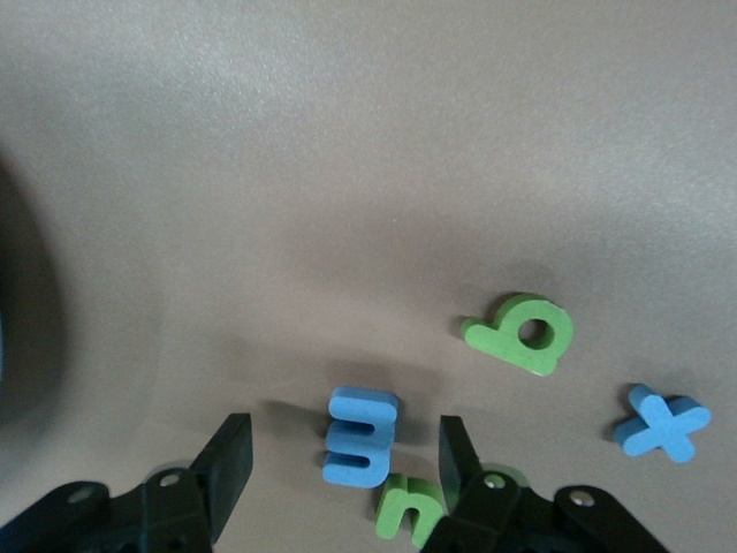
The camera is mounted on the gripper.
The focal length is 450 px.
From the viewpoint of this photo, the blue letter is 0.159 m away.
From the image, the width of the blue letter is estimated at 0.024 m.
